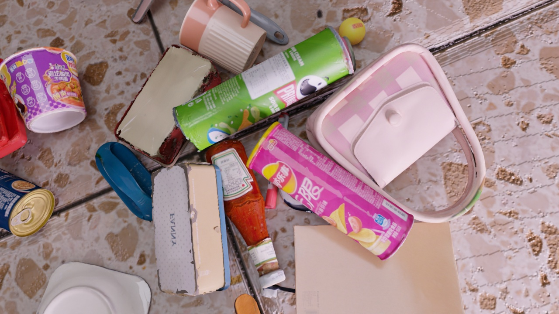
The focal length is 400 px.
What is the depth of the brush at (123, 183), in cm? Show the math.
Edge pixels: (96, 151), (151, 220)
Physical span across the view ≈ 12.6 cm
Apparent span = √((151 - 96)² + (220 - 151)²) = 88 px
Distance = focal length × physical span / apparent span = 400 × 12.6 / 88 = 57.3 cm
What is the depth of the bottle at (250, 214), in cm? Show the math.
Edge pixels: (220, 142), (273, 284)
Physical span across the view ≈ 21.0 cm
Apparent span = √((273 - 220)² + (284 - 142)²) = 152 px
Distance = focal length × physical span / apparent span = 400 × 21.0 / 152 = 55.3 cm
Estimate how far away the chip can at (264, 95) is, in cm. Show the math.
Edge pixels: (182, 132), (351, 45)
Physical span across the view ≈ 25.4 cm
Apparent span = √((351 - 182)² + (132 - 45)²) = 190 px
Distance = focal length × physical span / apparent span = 400 × 25.4 / 190 = 53.5 cm
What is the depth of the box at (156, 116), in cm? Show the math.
Edge pixels: (196, 53), (139, 153)
Physical span across the view ≈ 17.2 cm
Apparent span = √((196 - 139)² + (153 - 53)²) = 115 px
Distance = focal length × physical span / apparent span = 400 × 17.2 / 115 = 59.8 cm
